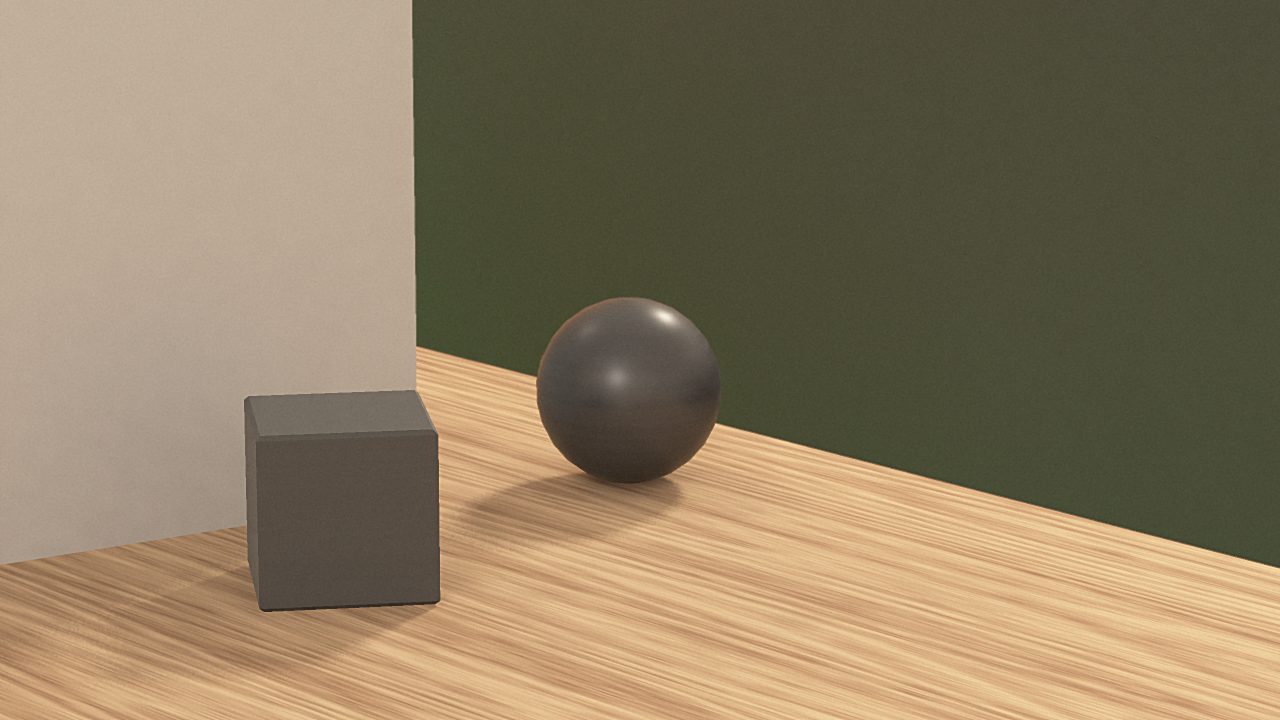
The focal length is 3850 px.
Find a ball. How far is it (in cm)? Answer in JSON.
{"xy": [628, 390], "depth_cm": 100.4}
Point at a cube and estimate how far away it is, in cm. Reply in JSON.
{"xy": [342, 500], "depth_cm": 91.0}
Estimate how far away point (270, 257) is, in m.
0.979
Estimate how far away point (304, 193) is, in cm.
98.0
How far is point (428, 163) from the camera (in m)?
1.747
